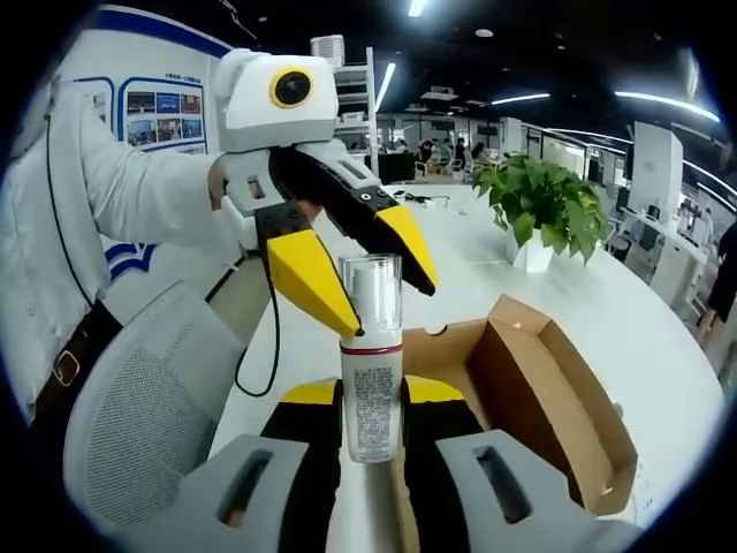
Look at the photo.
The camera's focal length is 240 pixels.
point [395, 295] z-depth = 10.8 cm
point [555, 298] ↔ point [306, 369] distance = 54.3 cm
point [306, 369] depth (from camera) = 34.5 cm
